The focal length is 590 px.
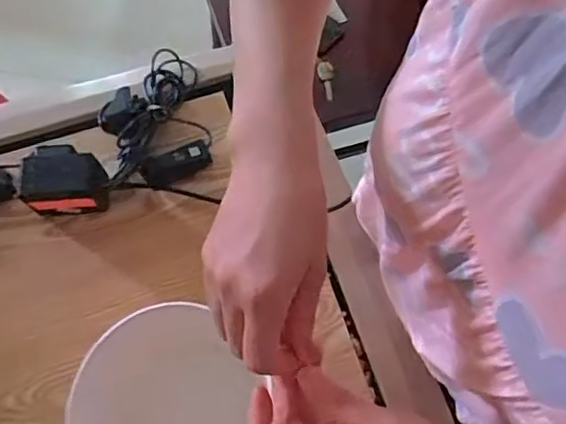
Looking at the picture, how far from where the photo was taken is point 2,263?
638mm

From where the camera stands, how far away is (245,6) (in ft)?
1.14

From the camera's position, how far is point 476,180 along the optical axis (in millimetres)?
291

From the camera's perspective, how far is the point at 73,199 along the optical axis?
623mm

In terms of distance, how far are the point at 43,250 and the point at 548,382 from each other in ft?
1.74

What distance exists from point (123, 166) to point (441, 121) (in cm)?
43.0

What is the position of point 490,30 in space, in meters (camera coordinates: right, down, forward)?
(0.091, -0.080, 0.262)

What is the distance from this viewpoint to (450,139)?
0.29m

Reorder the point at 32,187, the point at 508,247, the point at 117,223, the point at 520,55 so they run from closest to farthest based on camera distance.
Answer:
the point at 520,55
the point at 508,247
the point at 32,187
the point at 117,223

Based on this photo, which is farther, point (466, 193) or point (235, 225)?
point (235, 225)

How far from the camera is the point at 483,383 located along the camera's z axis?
327 millimetres

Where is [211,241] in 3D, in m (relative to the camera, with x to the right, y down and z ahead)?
(-0.041, 0.017, 0.341)

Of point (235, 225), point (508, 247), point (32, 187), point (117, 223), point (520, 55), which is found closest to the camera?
point (520, 55)

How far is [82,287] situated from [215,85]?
0.935 feet

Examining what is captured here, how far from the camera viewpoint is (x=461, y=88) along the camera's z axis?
0.926 ft

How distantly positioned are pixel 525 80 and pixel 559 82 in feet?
0.05

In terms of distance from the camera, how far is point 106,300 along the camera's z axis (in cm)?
63.1

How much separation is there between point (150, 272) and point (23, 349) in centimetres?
15.0

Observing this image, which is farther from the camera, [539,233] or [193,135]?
[193,135]

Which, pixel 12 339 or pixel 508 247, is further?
pixel 12 339

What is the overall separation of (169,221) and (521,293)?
0.44m

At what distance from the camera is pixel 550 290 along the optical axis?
27.6 cm

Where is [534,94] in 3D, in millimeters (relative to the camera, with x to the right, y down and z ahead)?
(107, -50, 256)
